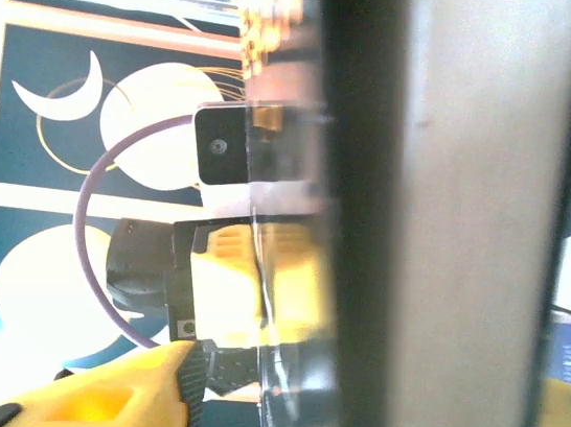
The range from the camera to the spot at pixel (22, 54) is 748mm.
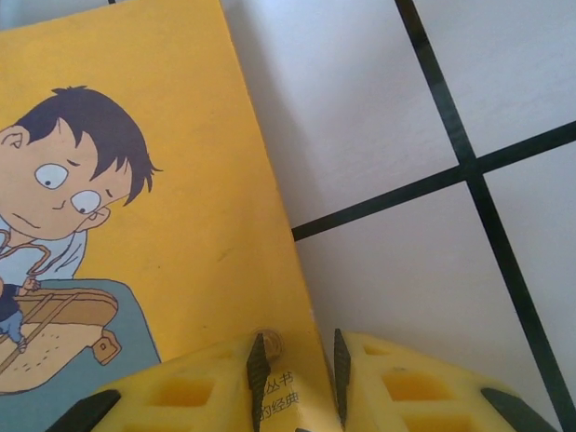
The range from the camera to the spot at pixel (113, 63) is 117mm.
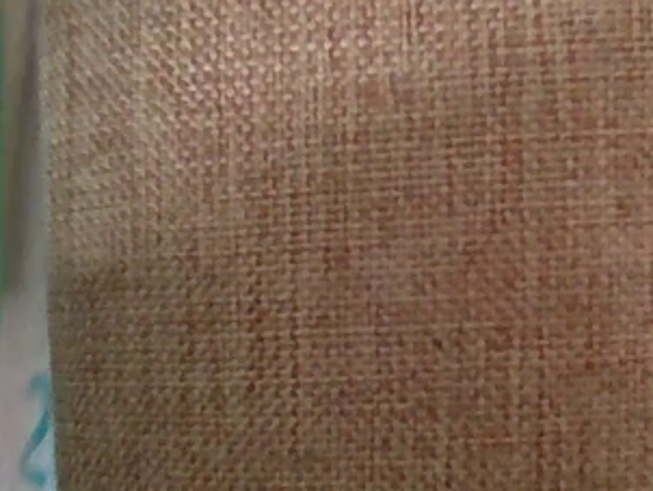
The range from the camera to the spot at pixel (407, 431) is 65mm.
